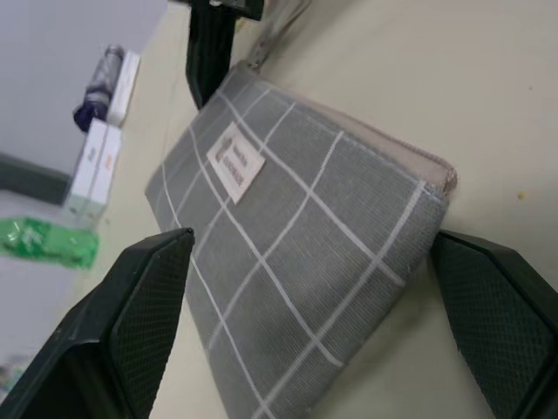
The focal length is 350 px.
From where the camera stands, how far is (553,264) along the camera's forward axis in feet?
0.239

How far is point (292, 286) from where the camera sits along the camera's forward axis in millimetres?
114

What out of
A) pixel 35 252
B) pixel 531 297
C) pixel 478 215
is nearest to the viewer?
pixel 531 297

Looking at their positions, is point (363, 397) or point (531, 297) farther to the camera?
point (363, 397)

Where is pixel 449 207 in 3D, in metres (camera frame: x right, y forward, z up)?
(0.046, 0.091, 0.001)

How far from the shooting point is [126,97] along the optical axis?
2.112ft

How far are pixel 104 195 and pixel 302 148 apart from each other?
47.6 centimetres

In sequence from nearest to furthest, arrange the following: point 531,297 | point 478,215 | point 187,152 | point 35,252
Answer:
point 531,297
point 478,215
point 187,152
point 35,252

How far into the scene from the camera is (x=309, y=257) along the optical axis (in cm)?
11.2

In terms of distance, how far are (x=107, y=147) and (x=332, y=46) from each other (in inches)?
20.22

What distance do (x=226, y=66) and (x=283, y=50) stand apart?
0.045 meters

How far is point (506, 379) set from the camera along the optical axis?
0.218 ft

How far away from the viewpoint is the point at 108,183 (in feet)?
1.759

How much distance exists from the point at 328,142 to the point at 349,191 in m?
0.025

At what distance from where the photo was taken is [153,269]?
0.073 metres

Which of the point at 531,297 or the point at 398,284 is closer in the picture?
the point at 531,297

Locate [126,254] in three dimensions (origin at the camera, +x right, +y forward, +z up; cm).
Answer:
(-3.3, 7.4, -0.9)

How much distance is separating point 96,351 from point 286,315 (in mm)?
66

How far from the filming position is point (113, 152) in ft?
1.866

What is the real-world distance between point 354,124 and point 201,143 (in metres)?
0.113

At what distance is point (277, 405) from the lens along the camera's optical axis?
0.351 ft

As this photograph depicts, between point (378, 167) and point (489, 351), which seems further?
point (378, 167)

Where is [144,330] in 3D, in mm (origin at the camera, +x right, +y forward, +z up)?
(-26, 68, -23)
